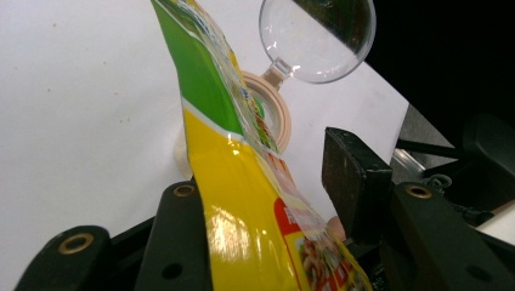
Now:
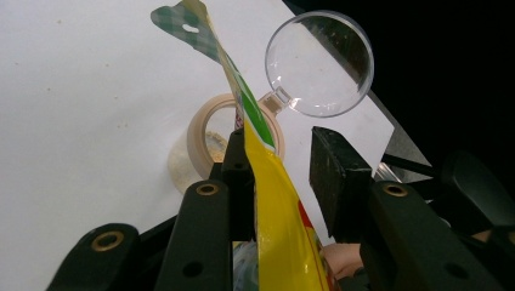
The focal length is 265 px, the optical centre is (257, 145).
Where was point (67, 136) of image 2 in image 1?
[70, 134]
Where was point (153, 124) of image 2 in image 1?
[156, 116]
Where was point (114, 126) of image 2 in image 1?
[117, 121]
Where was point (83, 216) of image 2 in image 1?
[92, 212]
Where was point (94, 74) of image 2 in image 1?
[92, 72]
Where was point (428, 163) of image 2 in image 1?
[450, 144]
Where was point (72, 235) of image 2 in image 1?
hidden
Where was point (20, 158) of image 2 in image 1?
[25, 158]
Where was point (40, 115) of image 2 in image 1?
[43, 116]
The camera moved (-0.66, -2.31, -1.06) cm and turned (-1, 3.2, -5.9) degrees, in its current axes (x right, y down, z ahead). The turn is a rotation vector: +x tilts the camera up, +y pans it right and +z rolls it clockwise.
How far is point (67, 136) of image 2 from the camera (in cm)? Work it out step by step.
Match in image 1: (70, 134)
Lens distortion: small
Corrected for the turn = (70, 134) rotated by (1, -3.2, 5.9) degrees = (49, 108)
Disparity in y = 108 − 136 = -28 px
Pixels from centre = 108 − 145 = -37 px
Depth = (focal length × move down − pixels from centre × move ahead) ÷ disparity = (265 × (-2.31) − (-37) × (-1.06)) ÷ (-28) = (-612.15 − 39.22) ÷ (-28) = -651.37 ÷ (-28) = 23.3 cm
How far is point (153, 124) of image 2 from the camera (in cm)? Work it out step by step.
Match in image 1: (156, 116)
Lens distortion: small
Corrected for the turn = (156, 116) rotated by (1, -3.2, 5.9) degrees = (142, 99)
Disparity in y = 99 − 124 = -25 px
Pixels from centre = 99 − 145 = -46 px
Depth = (focal length × move down − pixels from centre × move ahead) ÷ disparity = (265 × (-2.31) − (-46) × (-1.06)) ÷ (-25) = (-612.15 − 48.76) ÷ (-25) = -660.91 ÷ (-25) = 26.4 cm
